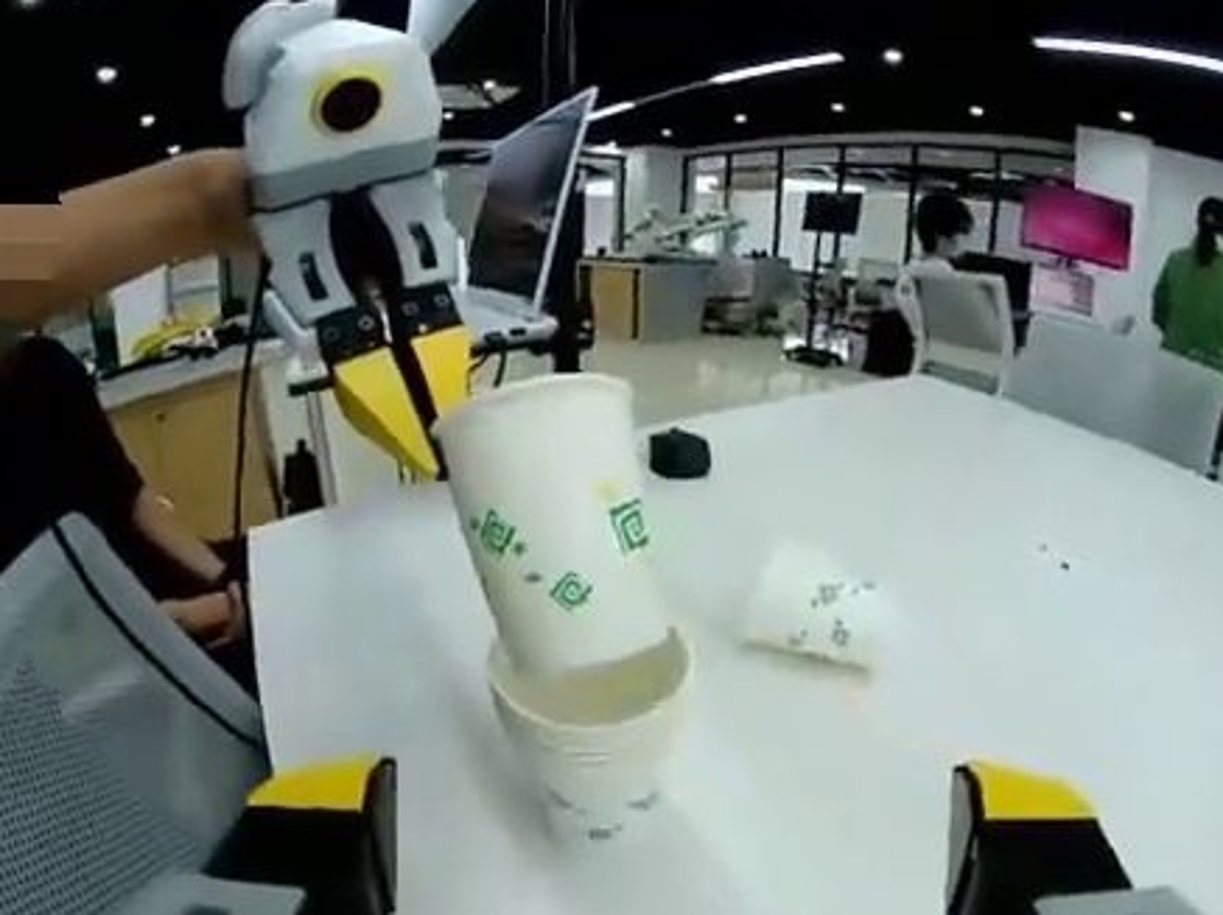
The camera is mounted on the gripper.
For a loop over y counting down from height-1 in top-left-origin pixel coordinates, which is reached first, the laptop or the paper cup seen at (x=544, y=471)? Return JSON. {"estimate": "the paper cup"}
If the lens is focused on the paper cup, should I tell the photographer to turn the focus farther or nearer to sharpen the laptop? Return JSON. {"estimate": "farther"}
